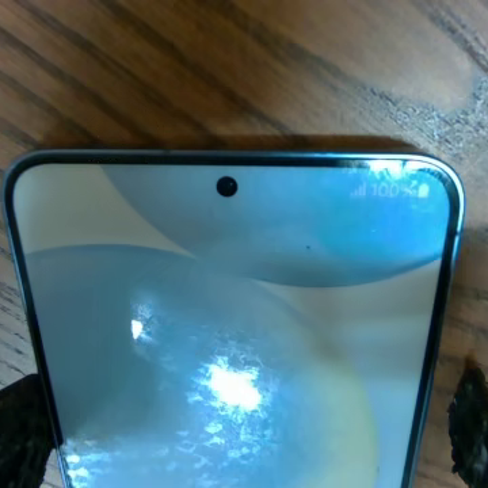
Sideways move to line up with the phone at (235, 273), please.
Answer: Left: 0.4 cm.
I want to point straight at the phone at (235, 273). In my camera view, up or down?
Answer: Up.
